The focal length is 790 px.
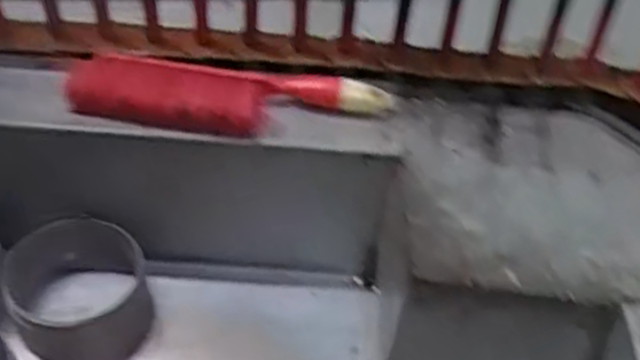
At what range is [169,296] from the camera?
89.8 cm

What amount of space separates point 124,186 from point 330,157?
223 mm

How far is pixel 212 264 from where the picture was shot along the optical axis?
894 millimetres

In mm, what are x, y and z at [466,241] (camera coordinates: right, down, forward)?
(126, 53, 683)

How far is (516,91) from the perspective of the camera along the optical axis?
813 millimetres

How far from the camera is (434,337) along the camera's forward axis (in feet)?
2.258

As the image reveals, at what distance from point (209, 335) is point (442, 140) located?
1.039 feet

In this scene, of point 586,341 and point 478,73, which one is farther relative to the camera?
point 478,73

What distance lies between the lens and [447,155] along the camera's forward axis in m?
0.766

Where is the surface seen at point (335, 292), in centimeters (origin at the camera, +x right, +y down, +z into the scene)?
(1.7, 12.5, 87.9)

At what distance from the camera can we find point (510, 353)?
0.689m

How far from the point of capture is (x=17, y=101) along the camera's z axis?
2.644 feet

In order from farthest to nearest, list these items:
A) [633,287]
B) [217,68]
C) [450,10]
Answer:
[217,68], [450,10], [633,287]

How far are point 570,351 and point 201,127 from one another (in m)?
0.397

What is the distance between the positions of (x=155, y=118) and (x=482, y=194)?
1.057 feet

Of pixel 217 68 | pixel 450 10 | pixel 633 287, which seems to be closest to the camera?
pixel 633 287

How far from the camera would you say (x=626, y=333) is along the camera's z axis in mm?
651

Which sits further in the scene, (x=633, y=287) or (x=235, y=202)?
(x=235, y=202)

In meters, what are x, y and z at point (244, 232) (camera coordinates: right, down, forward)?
(-0.082, 0.057, 0.867)

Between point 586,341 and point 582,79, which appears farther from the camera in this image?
point 582,79

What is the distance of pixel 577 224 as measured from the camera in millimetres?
700

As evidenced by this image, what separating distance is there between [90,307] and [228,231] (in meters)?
0.166

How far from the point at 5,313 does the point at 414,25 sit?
0.484 m
